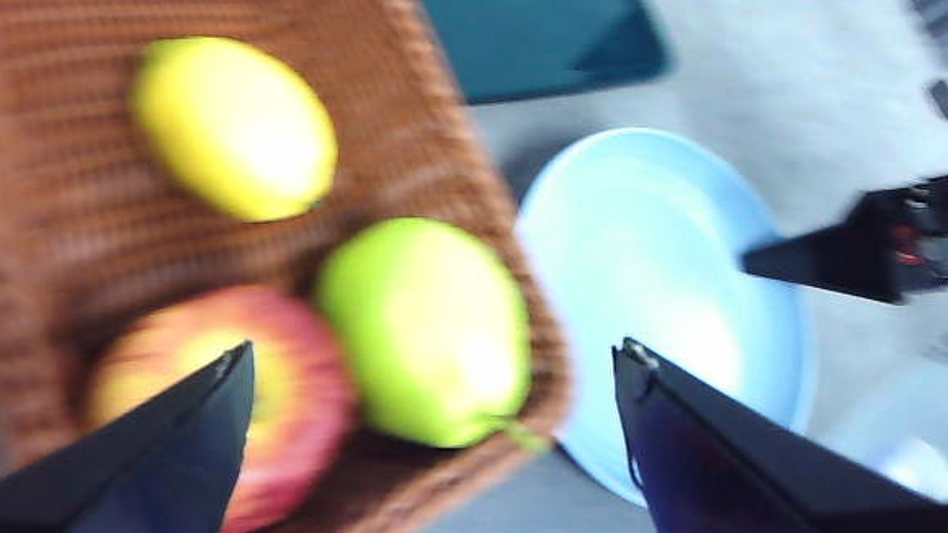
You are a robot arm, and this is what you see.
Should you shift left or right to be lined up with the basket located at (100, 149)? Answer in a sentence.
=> In the photo, the basket located at (100, 149) is found to the left of the gripper.
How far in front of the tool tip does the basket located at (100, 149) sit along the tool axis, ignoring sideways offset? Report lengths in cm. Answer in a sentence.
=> To be level with the basket located at (100, 149), the gripper must still advance 17.1cm.
